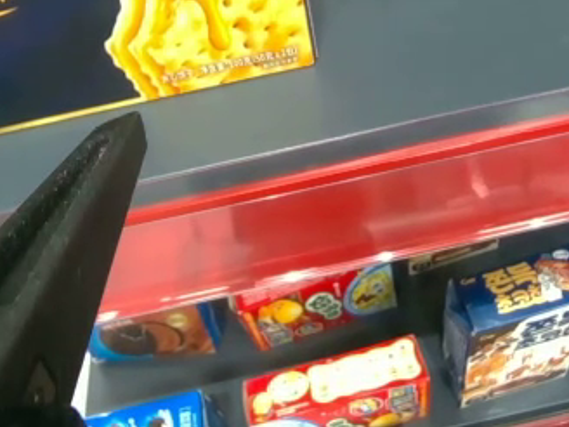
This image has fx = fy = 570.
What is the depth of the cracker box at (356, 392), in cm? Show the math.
True size ≈ 14.5 cm
Edges: (248, 422), (427, 373)
Size in the image = √((427 - 248)² + (422 - 373)²) = 186 px
Depth = focal length · true size / size in the image = 570 · 14.5 / 186 = 44.4 cm
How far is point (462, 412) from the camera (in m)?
0.495
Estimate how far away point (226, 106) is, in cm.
21.3
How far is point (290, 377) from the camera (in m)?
0.455
